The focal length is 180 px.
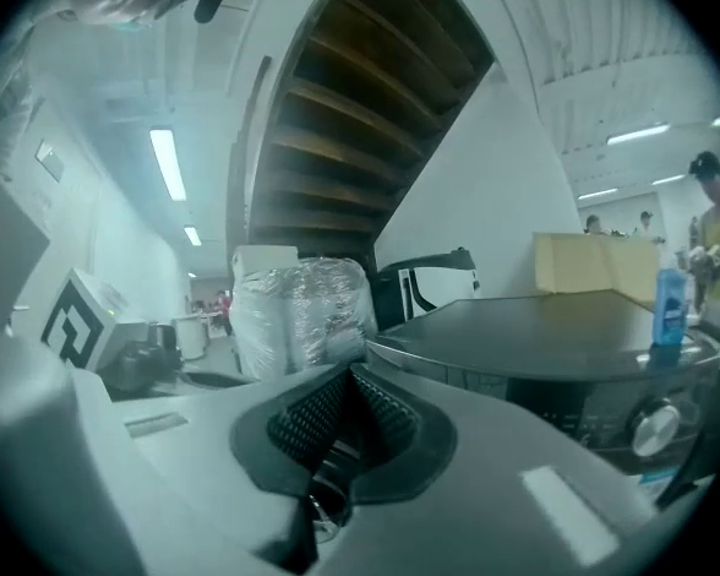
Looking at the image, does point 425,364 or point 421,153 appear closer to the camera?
point 425,364

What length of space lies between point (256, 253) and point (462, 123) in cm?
166.9

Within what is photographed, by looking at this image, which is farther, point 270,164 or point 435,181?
point 435,181

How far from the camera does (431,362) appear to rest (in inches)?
10.48

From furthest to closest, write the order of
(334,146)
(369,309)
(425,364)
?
(334,146), (369,309), (425,364)

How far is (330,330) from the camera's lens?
62.6 cm

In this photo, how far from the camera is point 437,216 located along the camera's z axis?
1320mm

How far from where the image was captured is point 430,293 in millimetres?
994

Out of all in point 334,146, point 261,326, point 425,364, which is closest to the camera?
point 425,364

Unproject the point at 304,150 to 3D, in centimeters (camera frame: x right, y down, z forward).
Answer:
(-31.2, -77.3, 85.4)

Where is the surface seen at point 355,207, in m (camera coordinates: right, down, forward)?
(-0.034, -0.672, 1.460)

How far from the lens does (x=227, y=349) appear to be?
293.3cm

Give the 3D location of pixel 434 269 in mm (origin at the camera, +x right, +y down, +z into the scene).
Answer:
(409, -102, 978)

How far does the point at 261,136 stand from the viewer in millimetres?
689

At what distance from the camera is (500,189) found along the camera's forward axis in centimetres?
94.9

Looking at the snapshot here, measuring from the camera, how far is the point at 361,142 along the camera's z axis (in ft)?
3.405

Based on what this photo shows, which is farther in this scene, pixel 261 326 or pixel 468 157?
pixel 468 157

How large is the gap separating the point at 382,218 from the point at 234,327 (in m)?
1.507

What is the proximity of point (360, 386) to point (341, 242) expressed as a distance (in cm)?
172.5

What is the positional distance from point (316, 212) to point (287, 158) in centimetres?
50.9

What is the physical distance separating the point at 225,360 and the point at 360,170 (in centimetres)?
316.4

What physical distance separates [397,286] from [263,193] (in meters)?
1.005

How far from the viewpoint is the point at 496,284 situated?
107.5cm
